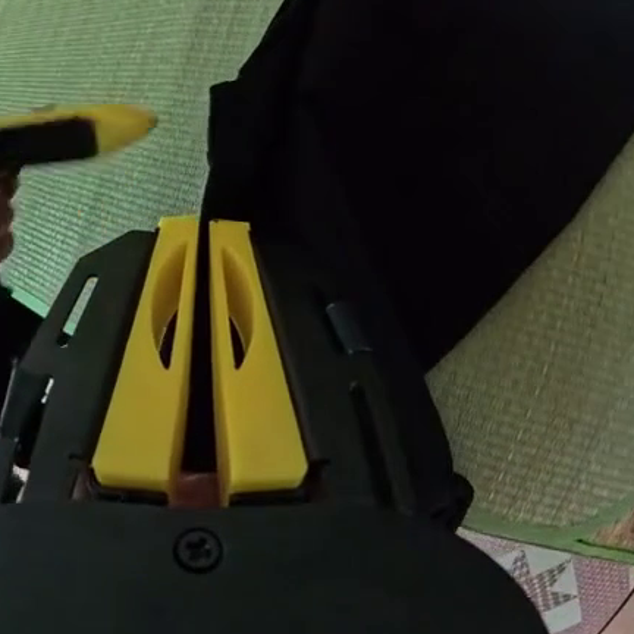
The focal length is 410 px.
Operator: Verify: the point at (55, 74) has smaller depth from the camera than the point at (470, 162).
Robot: No
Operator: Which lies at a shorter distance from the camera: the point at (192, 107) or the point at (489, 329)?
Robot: The point at (489, 329)
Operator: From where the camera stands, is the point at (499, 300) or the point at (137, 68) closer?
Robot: The point at (499, 300)
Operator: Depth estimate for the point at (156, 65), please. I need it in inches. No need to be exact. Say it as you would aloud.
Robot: Twelve inches
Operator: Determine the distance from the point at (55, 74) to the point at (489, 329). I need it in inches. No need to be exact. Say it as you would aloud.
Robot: Twenty inches
